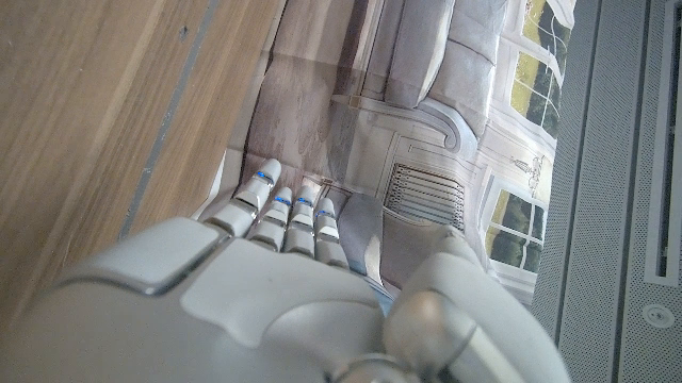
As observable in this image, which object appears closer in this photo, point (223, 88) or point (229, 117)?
point (223, 88)

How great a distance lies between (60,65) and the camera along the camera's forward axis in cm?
14.6

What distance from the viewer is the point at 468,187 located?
0.57m

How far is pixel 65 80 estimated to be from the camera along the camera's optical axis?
0.15 metres

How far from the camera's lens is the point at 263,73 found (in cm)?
56.4

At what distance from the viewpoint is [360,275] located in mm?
521

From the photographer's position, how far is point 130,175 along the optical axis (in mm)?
243

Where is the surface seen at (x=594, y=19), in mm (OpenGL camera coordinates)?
(1496, 954, -1373)

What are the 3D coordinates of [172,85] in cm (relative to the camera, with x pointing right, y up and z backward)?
(-18.4, 11.6, -26.5)

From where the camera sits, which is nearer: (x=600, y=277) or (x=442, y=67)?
(x=442, y=67)

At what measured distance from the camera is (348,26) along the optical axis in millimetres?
561

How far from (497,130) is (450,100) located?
0.15 metres

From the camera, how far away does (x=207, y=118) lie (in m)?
0.39

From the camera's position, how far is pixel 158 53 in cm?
22.7

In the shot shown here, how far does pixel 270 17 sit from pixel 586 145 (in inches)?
63.32

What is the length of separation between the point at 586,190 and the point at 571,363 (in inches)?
29.31

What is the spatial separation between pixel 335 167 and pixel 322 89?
174 mm

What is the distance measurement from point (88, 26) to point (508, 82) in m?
0.77

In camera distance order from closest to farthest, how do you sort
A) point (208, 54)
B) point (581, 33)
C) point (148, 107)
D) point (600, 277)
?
point (148, 107), point (208, 54), point (600, 277), point (581, 33)

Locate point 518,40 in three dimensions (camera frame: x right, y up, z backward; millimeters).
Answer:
(482, 383, -626)

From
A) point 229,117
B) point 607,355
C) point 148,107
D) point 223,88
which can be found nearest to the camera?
point 148,107

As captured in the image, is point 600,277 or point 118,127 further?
point 600,277

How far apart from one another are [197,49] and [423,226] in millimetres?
511
